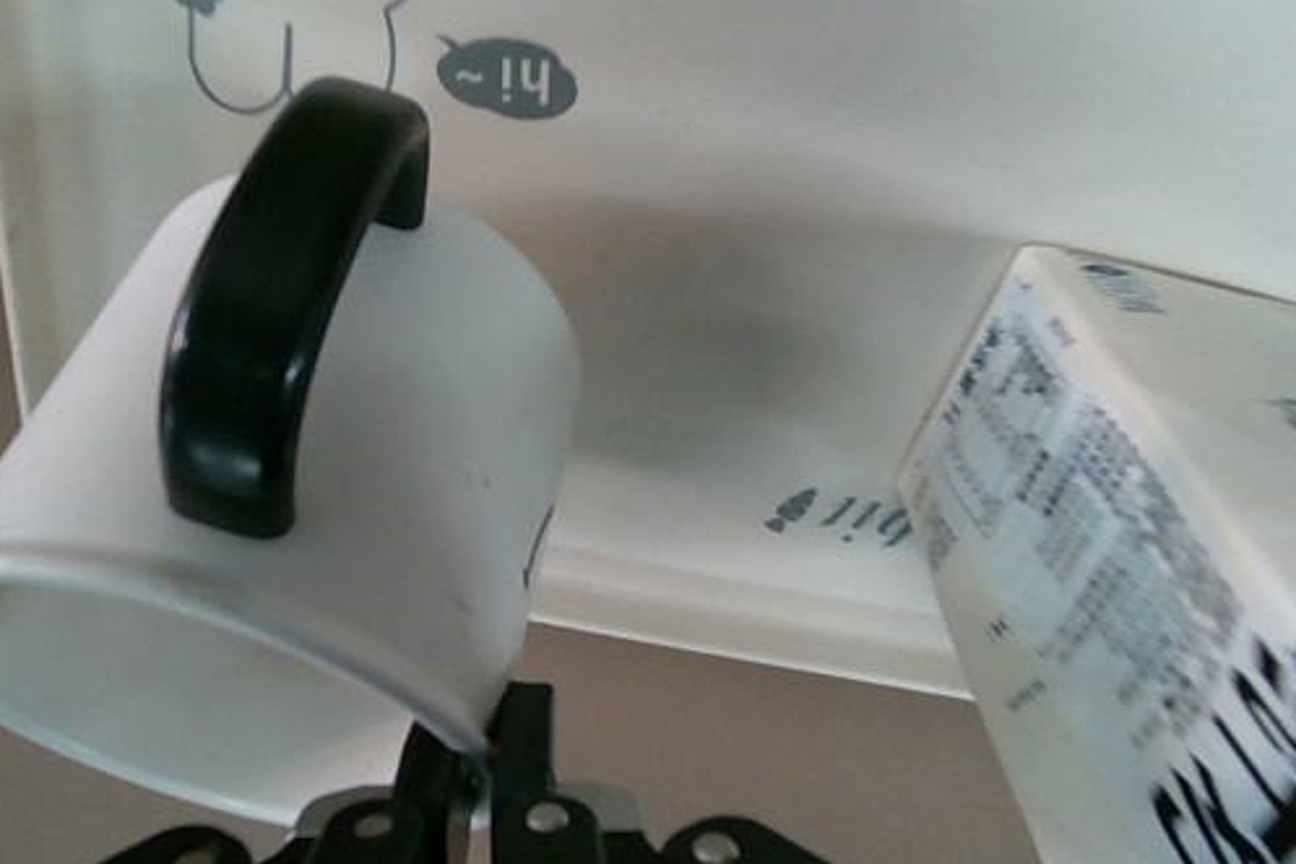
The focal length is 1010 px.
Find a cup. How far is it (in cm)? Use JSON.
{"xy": [271, 537], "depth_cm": 12.3}
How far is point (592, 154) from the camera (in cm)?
20.7
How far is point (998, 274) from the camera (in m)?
0.215
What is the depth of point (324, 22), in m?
0.196
